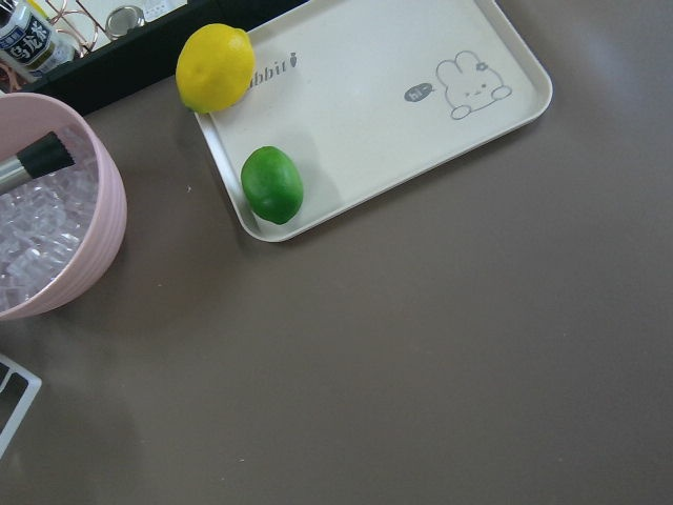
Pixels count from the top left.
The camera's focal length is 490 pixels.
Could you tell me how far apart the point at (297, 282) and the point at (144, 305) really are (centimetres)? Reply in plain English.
distance from the point at (297, 282) to the point at (144, 305) is roughly 14.5 centimetres
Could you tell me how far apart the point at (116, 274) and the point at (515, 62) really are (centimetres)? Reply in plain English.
distance from the point at (116, 274) to the point at (515, 62) is roughly 42.3 centimetres
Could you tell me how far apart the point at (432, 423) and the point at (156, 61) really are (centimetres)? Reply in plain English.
distance from the point at (432, 423) to the point at (156, 61) is roughly 43.4 centimetres
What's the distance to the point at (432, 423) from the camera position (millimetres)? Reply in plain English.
From the viewpoint of this photo, the point at (432, 423) is 387 millimetres away.
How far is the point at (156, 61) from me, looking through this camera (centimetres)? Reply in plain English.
From the viewpoint of this photo, the point at (156, 61) is 49.7 centimetres away.
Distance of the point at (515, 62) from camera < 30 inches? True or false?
true
